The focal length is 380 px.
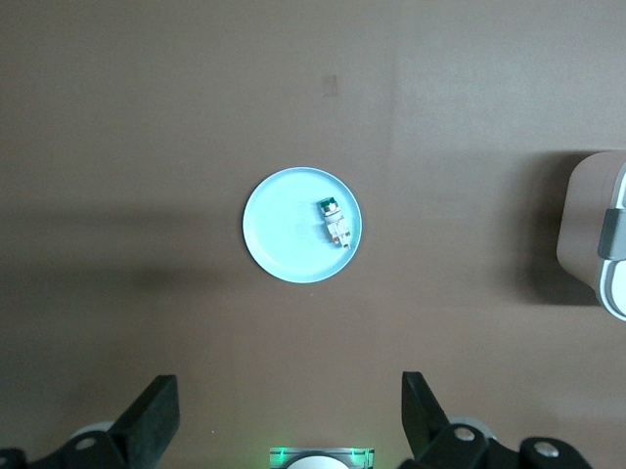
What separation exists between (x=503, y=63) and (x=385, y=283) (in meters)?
0.378

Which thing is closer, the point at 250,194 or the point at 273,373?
the point at 250,194

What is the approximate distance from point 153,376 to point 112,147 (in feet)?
1.305

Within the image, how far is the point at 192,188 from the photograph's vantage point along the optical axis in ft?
1.939

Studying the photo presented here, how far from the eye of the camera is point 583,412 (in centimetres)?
69.4

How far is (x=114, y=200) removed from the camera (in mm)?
595

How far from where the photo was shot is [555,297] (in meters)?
0.639

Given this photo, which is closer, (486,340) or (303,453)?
(486,340)

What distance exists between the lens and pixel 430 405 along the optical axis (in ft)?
0.398

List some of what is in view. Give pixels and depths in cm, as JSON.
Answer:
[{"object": "blue plate", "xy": [283, 235], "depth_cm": 60.7}]

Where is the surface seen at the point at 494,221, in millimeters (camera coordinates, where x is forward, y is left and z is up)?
(607, -287, 28)

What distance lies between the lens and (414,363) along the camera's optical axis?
66.7cm

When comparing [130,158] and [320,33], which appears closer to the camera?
[320,33]

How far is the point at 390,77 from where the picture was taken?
555mm

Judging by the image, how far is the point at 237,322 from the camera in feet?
2.119

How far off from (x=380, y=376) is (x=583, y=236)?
38.8 cm

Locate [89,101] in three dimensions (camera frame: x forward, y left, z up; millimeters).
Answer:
(559, 338, 205)

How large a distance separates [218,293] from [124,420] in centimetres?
52.9
